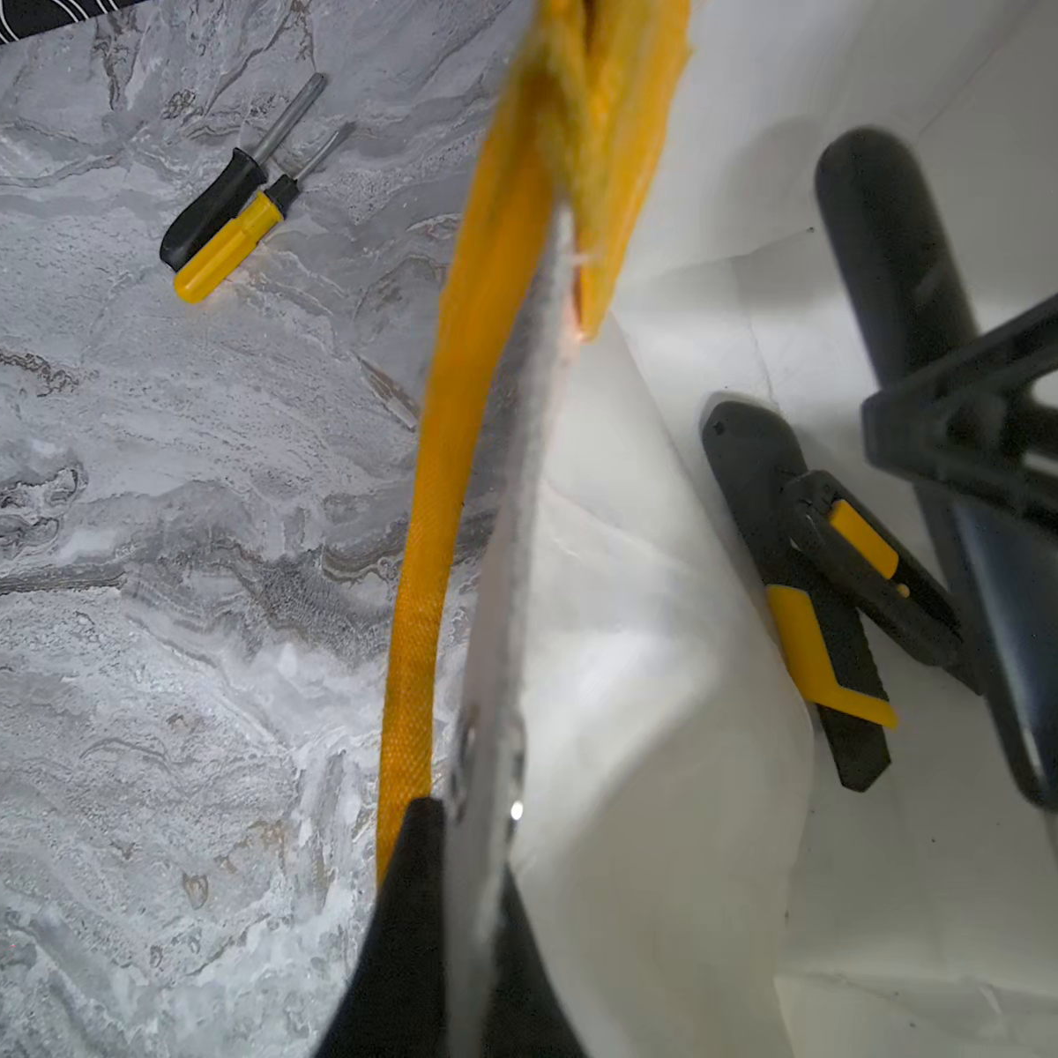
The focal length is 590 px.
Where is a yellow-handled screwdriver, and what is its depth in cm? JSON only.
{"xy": [234, 240], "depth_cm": 34.1}
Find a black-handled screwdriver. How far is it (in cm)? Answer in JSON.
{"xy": [241, 178], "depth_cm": 34.5}
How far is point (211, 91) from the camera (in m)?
0.380
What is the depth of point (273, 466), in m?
0.325
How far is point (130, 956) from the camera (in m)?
0.291
